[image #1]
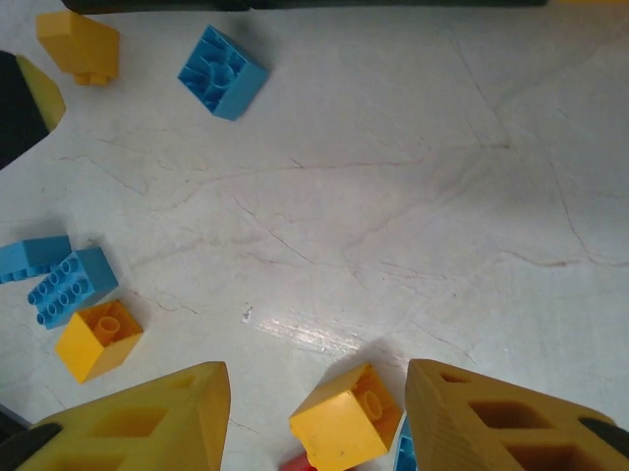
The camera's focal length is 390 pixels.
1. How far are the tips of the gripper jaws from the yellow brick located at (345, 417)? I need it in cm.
9.2 cm.
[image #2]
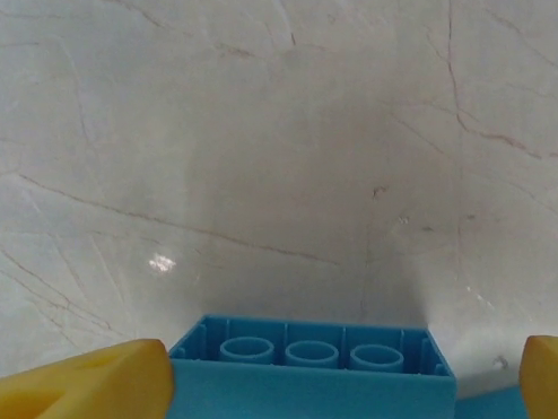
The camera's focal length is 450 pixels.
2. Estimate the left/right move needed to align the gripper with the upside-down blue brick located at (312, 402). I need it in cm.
0.6 cm to the left.
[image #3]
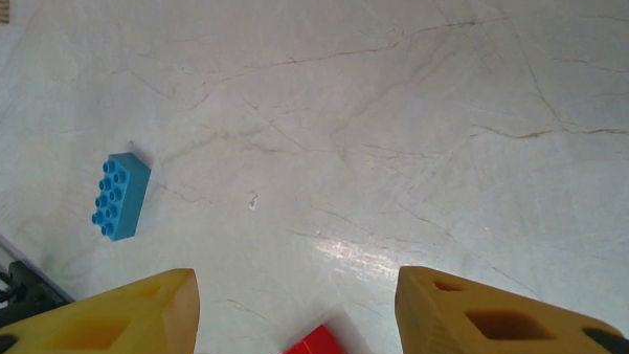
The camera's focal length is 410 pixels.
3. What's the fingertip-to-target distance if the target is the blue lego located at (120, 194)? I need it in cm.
25.8 cm.
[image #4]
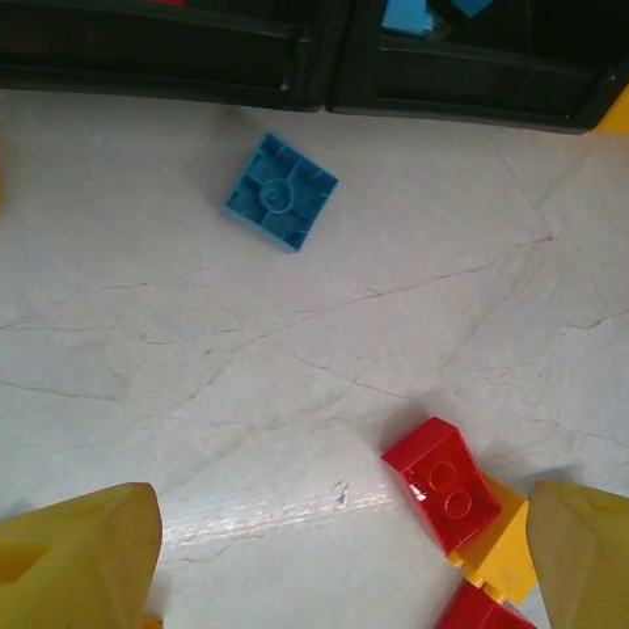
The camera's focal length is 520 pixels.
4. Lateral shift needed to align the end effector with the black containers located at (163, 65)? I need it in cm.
5.5 cm to the left.
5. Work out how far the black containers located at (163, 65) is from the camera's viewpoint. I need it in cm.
16.0 cm.
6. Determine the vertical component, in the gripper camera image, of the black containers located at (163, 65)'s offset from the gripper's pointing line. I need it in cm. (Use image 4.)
7.3 cm up.
